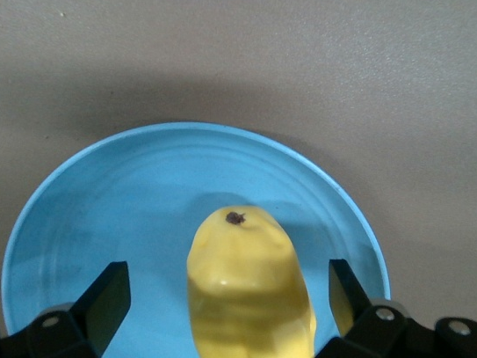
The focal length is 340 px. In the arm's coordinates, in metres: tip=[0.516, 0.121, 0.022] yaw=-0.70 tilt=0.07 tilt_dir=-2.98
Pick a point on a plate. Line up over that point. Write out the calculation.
Plate: pixel (130, 199)
Where the gripper would land: (229, 272)
Gap right in the image ~ -0.053 m
Gap up in the image ~ 0.031 m
Image right, in the arm's axes = (cos(yaw), sin(yaw)) = (cos(-0.70), sin(-0.70)) = (0.765, -0.644)
Image up, in the arm's axes = (-sin(yaw), cos(yaw)) = (0.644, 0.765)
Move = gap right * image right + gap up * image up = -0.053 * (0.765, -0.644) + 0.031 * (0.644, 0.765) = (-0.021, 0.058) m
New position = tip + move = (0.516, 0.121) + (-0.021, 0.058) = (0.495, 0.179) m
Distance to move = sqrt((-0.021)**2 + 0.058**2) = 0.062 m
Lined up already (within 0.02 m)? 0.062 >= 0.02, so no
